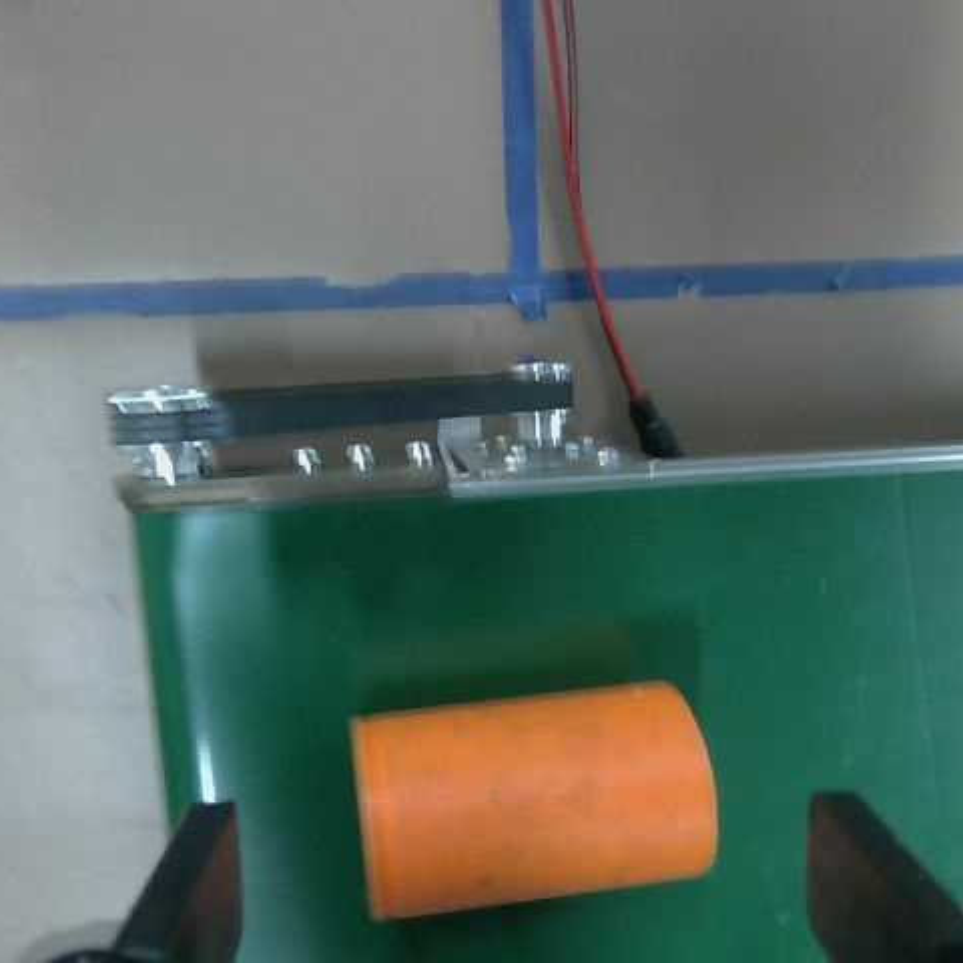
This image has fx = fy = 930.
**Tell me the width of the orange cylinder at column 510, row 801 in the real world. Tell me briefly.**
The physical width of the orange cylinder at column 510, row 801 comes out to 4.6 cm.

**The length of the orange cylinder at column 510, row 801 is what? Tell me briefly.**
The length of the orange cylinder at column 510, row 801 is about 8.4 cm.

